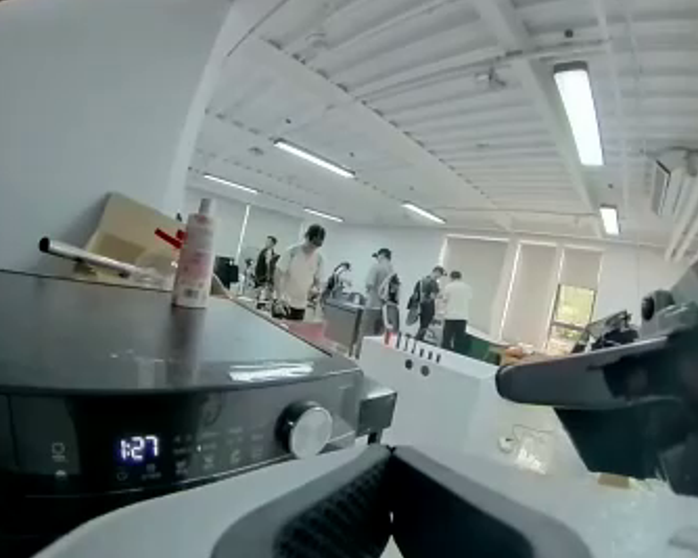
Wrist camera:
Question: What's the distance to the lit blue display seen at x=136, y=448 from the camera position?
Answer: 23.3 cm.

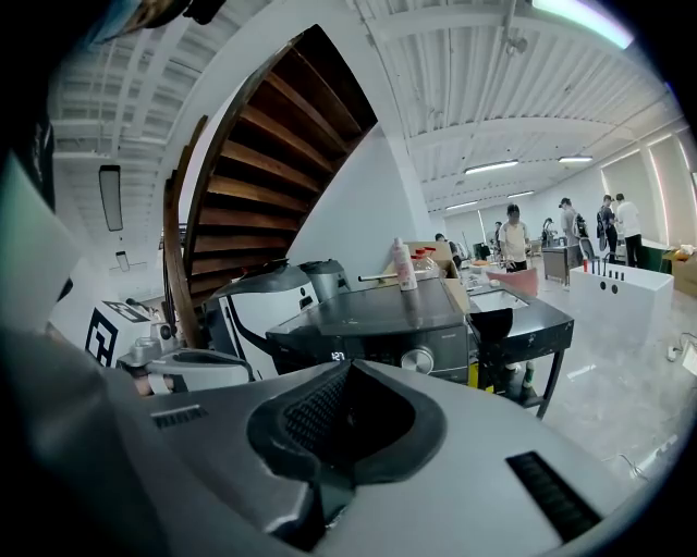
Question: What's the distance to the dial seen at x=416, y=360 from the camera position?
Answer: 28.6 cm.

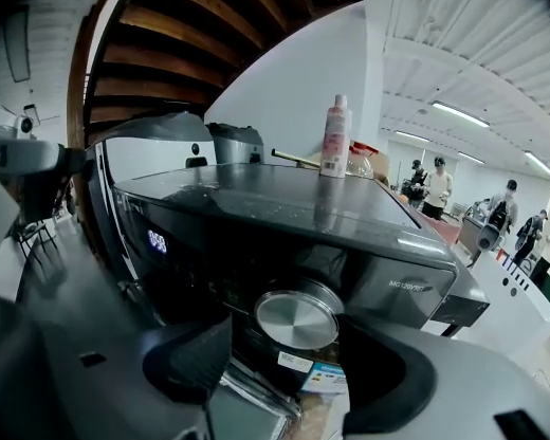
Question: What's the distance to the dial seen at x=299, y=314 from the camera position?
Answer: 9.3 cm.

